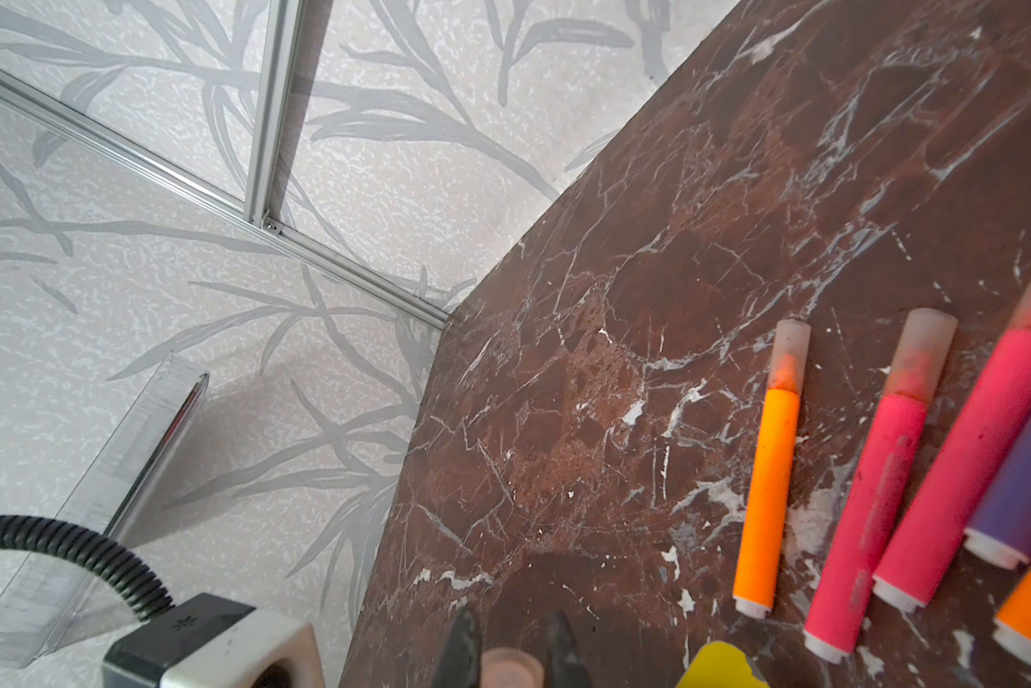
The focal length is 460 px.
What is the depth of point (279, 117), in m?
0.64
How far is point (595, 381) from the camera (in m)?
0.39
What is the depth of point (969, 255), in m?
0.19
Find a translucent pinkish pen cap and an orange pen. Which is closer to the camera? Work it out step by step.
Translucent pinkish pen cap: at (928, 327), depth: about 18.0 cm
Orange pen: at (774, 448), depth: about 21.5 cm
Depths: 18.0 < 21.5
Answer: translucent pinkish pen cap
